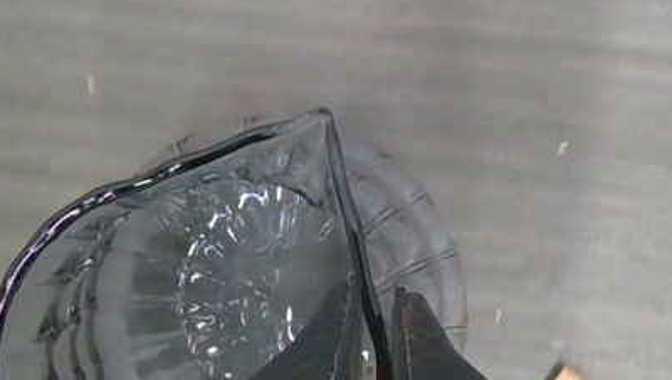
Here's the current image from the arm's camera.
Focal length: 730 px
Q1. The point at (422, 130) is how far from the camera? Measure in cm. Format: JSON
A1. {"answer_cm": 23.4}

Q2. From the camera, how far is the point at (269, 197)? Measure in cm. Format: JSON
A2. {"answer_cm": 18.3}

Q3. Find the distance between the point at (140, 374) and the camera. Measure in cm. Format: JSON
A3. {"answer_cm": 17.6}

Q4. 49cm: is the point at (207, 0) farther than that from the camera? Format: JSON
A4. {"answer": false}

